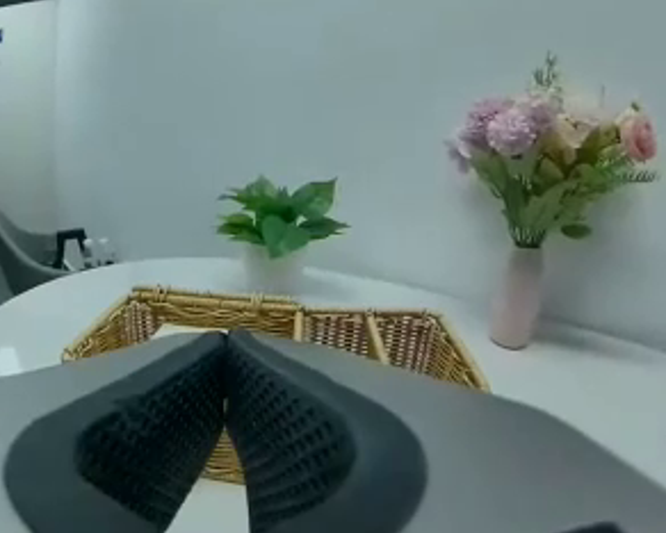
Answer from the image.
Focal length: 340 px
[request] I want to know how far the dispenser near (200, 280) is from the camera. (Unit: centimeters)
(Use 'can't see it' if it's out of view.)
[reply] can't see it
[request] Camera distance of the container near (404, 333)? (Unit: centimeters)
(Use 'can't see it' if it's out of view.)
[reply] about 36.5 cm
